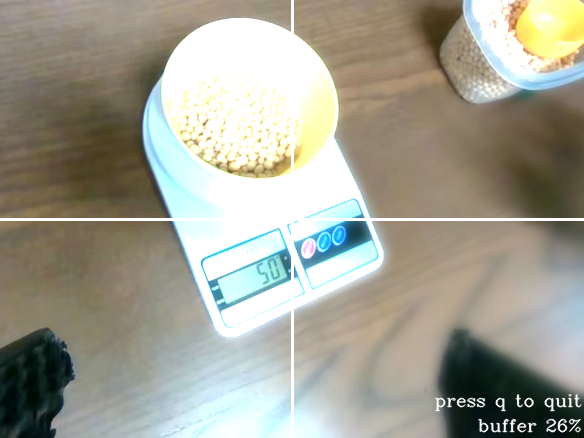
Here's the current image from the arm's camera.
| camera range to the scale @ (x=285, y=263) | 0.31 m |
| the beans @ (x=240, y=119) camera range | 0.29 m |
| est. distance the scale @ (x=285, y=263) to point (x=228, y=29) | 0.17 m |
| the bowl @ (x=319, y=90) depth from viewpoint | 0.29 m |
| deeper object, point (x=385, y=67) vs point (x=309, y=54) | point (x=385, y=67) |
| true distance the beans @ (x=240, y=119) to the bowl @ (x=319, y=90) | 0.06 m |
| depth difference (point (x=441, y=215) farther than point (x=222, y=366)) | 0.09 m |
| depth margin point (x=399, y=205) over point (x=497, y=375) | 0.30 m |
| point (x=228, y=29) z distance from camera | 0.27 m |
